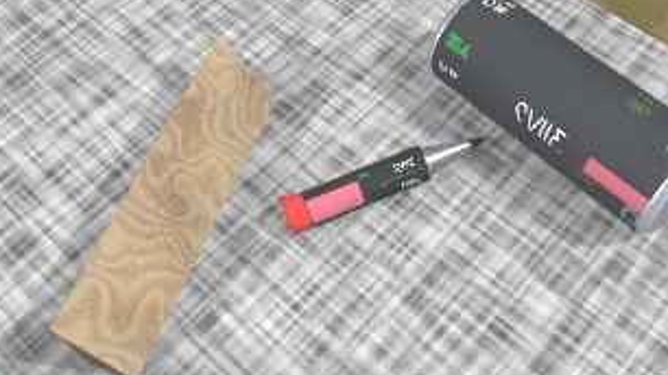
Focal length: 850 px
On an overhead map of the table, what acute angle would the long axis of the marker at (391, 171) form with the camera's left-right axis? 21 deg
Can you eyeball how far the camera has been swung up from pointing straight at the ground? 30 deg
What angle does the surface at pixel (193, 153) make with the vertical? 27 deg
